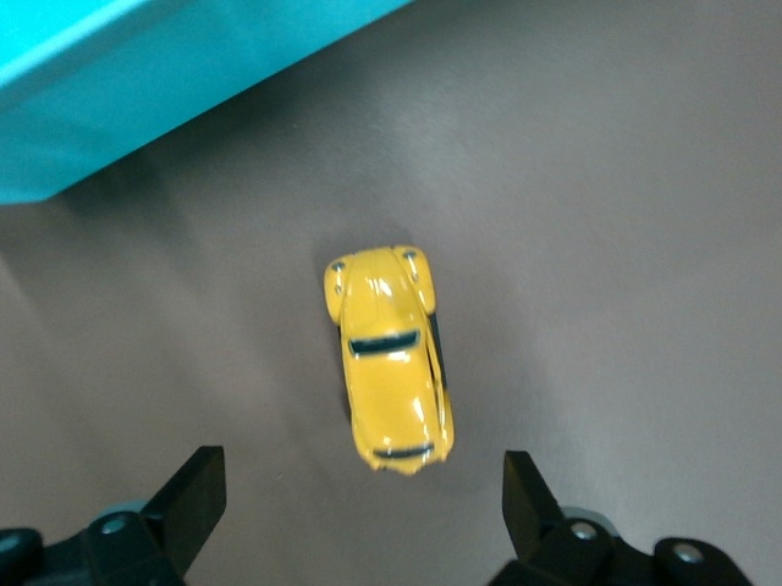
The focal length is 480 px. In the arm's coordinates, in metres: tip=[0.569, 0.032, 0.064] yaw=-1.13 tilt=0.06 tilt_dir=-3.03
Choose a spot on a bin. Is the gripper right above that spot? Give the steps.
Bin: at (147, 86)
Going straight down, the gripper lands at: (372, 430)
Offset right in the image: about -0.069 m
Offset up in the image: about 0.133 m
Image right, in the arm's axes = (cos(yaw), sin(yaw)) = (cos(-1.13), sin(-1.13)) = (0.427, -0.904)
Image up, in the arm's axes = (-sin(yaw), cos(yaw)) = (0.904, 0.427)
Move = offset right * image right + offset up * image up = -0.069 * (0.427, -0.904) + 0.133 * (0.904, 0.427) = (0.091, 0.119) m
Goal = tip + move = (0.569, 0.032) + (0.091, 0.119) = (0.660, 0.151) m
Length of the move = sqrt(0.091^2 + 0.119^2) = 0.150 m
Lined up (within 0.02 m)? 0.150 >= 0.02, so no
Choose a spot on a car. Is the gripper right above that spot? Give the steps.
Car: at (389, 366)
Going straight down, the gripper lands at: (372, 430)
Offset right in the image: about 0.008 m
Offset up in the image: about 0.028 m
Image right, in the arm's axes = (cos(yaw), sin(yaw)) = (cos(-1.13), sin(-1.13)) = (0.427, -0.904)
Image up, in the arm's axes = (-sin(yaw), cos(yaw)) = (0.904, 0.427)
Move = offset right * image right + offset up * image up = 0.008 * (0.427, -0.904) + 0.028 * (0.904, 0.427) = (0.029, 0.005) m
Goal = tip + move = (0.569, 0.032) + (0.029, 0.005) = (0.598, 0.037) m
Length of the move = sqrt(0.029^2 + 0.005^2) = 0.029 m
Lined up (within 0.02 m)? 0.029 >= 0.02, so no
